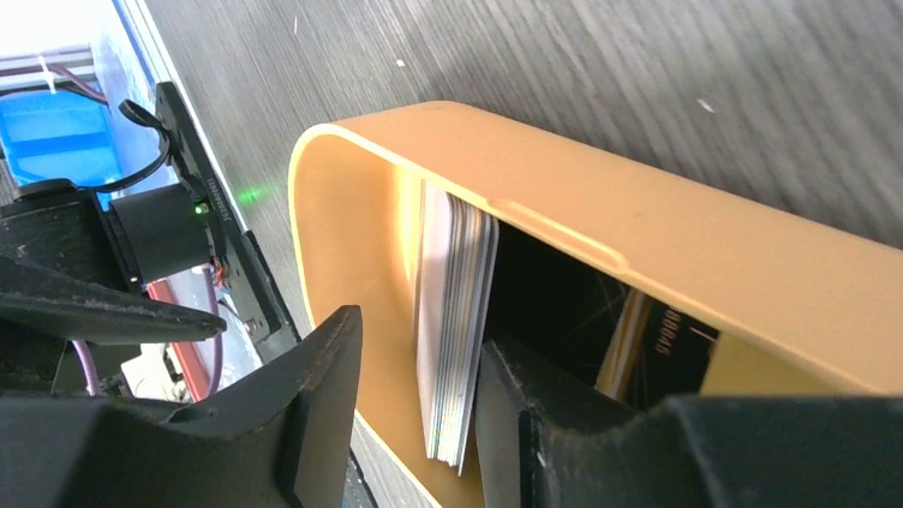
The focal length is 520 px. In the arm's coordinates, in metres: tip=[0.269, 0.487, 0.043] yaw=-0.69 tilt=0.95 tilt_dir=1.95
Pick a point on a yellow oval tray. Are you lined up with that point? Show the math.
Yellow oval tray: at (592, 229)
Going straight down, the gripper lands at: (412, 316)
Gap right in the image ~ 0.060 m
Gap up in the image ~ 0.052 m
Image right, in the arm's axes = (cos(yaw), sin(yaw)) = (cos(-0.69), sin(-0.69)) = (0.771, -0.637)
Image up, in the arm's axes = (-sin(yaw), cos(yaw)) = (0.637, 0.771)
Move = gap right * image right + gap up * image up = 0.060 * (0.771, -0.637) + 0.052 * (0.637, 0.771) = (0.079, 0.002) m
Target = tip + move = (0.269, 0.487) + (0.079, 0.002) = (0.348, 0.489) m
Distance to move = sqrt(0.079**2 + 0.002**2) = 0.079 m
Lined up (within 0.02 m)? 0.079 >= 0.02, so no
